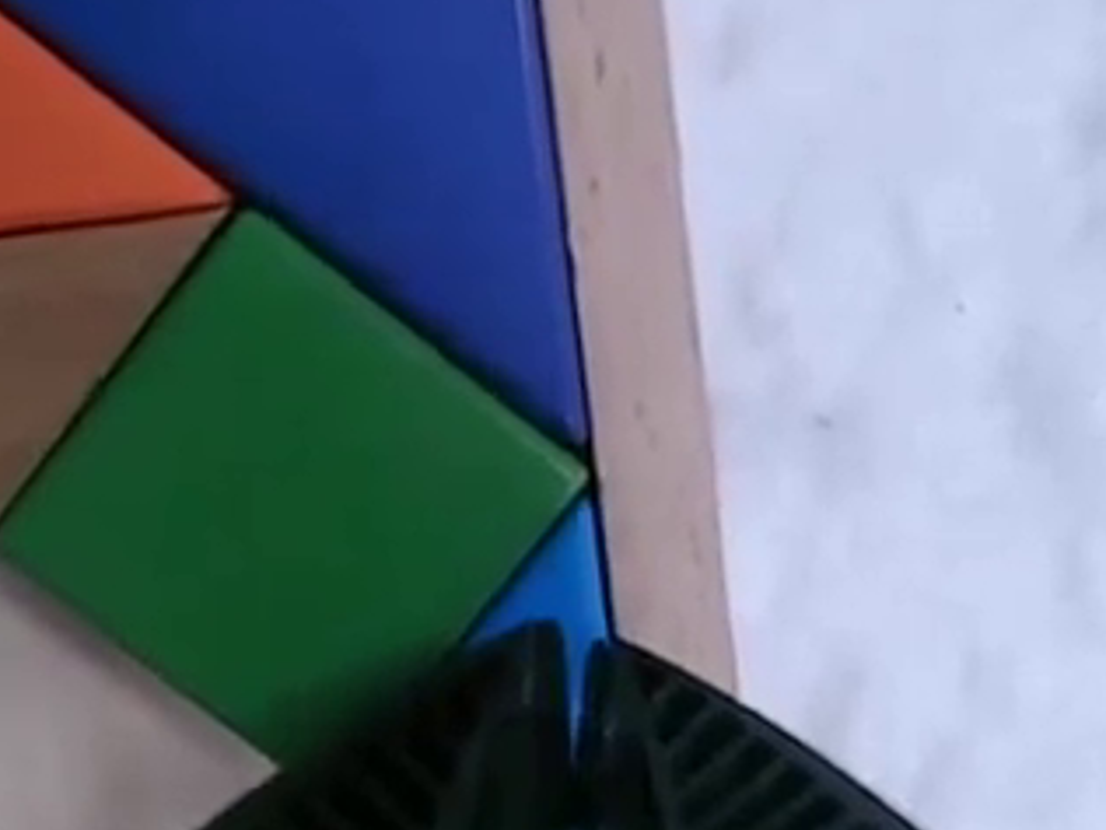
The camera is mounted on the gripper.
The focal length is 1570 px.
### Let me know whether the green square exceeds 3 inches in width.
No.

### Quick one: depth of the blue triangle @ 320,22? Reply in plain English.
5.1 inches or so.

